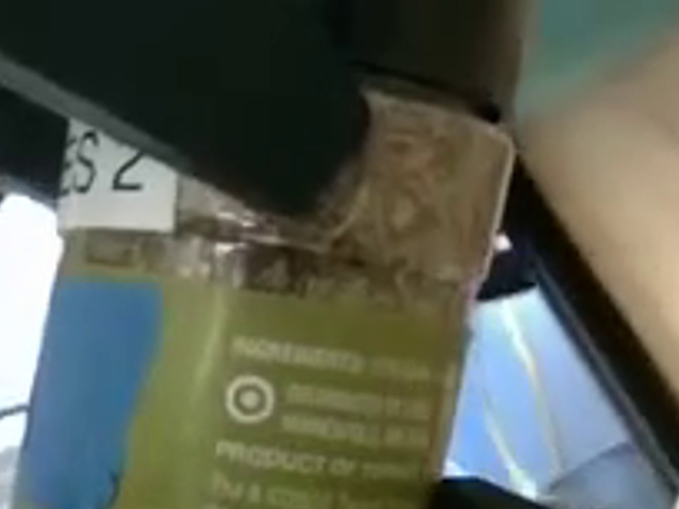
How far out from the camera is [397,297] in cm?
10.0

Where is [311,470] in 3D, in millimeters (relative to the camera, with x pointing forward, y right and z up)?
(97, -3, -19)

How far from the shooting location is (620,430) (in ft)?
1.757

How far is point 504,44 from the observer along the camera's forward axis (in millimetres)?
108

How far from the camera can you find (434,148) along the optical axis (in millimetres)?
102

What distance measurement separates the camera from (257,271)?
0.097 metres

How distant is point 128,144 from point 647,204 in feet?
1.399

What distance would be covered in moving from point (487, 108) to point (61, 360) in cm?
4.7

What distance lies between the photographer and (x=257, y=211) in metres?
0.096

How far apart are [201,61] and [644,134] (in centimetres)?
41.6

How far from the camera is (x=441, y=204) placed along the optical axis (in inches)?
4.04

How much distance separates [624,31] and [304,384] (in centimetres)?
33.8

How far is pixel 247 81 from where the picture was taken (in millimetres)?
93

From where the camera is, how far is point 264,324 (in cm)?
9.6

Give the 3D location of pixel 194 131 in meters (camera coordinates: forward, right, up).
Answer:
(0.092, -0.012, 0.010)

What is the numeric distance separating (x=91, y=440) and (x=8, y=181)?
2.60 inches

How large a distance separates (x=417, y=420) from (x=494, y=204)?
22 mm

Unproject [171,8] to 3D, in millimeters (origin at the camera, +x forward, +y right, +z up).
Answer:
(92, -14, 21)
